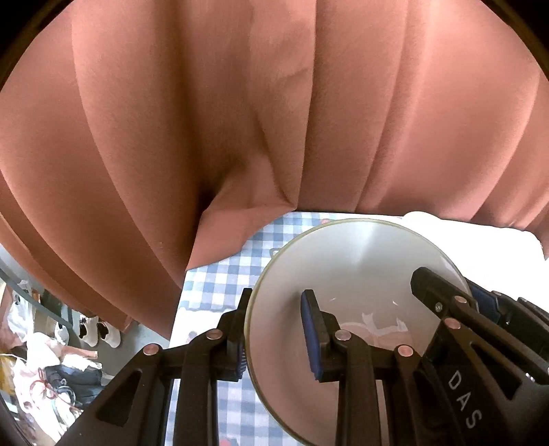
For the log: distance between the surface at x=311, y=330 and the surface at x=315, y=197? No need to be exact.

About 25 centimeters.

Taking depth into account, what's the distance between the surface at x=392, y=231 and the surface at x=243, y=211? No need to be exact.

About 20 centimeters.

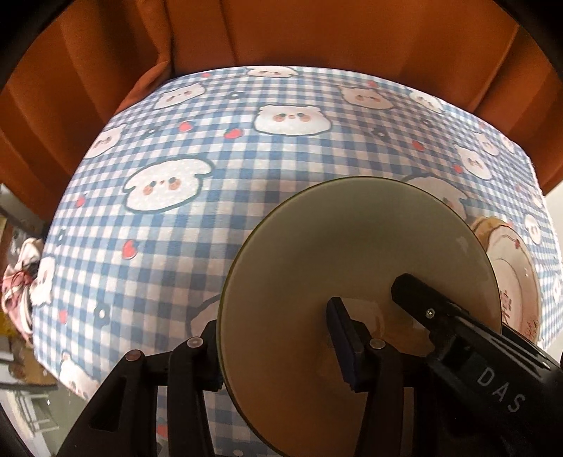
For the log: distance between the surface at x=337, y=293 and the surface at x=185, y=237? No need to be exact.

About 15 centimeters.

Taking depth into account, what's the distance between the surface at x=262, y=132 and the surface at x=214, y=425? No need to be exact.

About 32 centimeters.

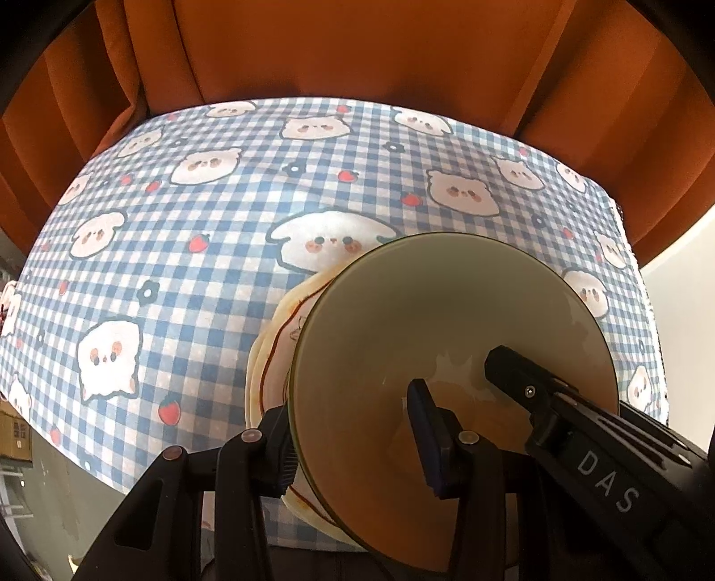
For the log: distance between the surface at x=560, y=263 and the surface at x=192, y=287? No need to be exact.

About 43 centimeters.

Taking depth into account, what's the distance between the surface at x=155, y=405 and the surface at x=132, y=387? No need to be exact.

About 3 centimeters.

